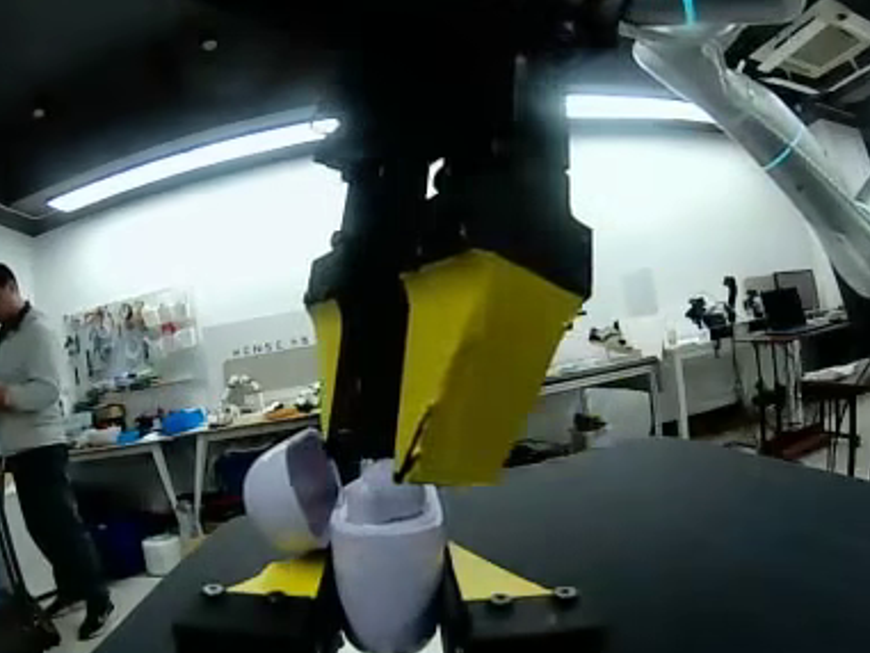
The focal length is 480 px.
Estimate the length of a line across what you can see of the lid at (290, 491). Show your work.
Actual span ≈ 2.3 cm
Endpoints: (271, 448), (316, 551)
Span in pixels = √((316 − 271)² + (551 − 448)²) = 112 px
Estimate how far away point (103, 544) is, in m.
2.210
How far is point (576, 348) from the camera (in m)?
2.654
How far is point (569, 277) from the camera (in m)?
0.079
